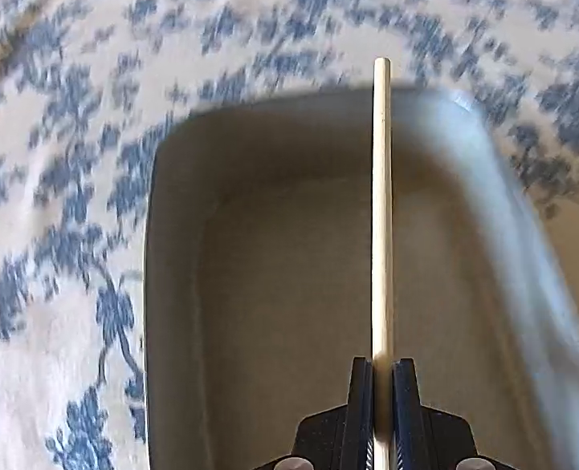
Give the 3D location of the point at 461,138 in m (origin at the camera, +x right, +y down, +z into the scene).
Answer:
(0.068, -0.039, 0.187)

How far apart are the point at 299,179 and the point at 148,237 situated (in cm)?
8.6

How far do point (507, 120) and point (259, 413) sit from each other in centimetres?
19.6

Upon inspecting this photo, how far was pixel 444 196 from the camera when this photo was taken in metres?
0.21

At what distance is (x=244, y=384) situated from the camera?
0.18 m

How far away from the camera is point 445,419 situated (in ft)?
0.30

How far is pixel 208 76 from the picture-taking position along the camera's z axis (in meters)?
0.28

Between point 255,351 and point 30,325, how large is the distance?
0.11 metres

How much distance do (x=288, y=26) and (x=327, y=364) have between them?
0.750 feet

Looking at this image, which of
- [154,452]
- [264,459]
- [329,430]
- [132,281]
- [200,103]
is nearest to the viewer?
[329,430]

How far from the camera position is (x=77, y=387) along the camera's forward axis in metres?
0.18

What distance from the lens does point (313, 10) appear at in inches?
12.59

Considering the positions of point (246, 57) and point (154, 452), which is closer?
point (154, 452)

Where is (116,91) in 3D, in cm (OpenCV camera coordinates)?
(-11.0, -8.8, 28.6)

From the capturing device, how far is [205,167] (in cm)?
19.6

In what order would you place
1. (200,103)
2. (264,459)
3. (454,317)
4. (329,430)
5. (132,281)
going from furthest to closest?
(200,103)
(132,281)
(454,317)
(264,459)
(329,430)

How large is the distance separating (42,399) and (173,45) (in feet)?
0.76

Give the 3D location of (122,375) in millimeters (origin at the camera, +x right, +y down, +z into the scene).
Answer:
(-68, 54, 184)

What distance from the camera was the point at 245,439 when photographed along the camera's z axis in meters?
0.17

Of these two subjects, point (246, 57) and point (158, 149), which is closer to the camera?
point (158, 149)

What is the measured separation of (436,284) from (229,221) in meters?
0.09

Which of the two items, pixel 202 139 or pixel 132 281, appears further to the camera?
pixel 132 281

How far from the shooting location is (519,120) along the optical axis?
24.5 cm
